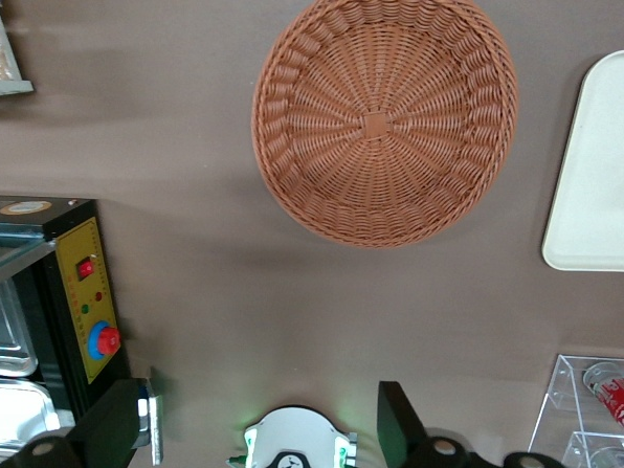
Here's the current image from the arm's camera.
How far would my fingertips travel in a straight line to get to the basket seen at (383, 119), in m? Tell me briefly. The basket seen at (383, 119) is 0.411m away.
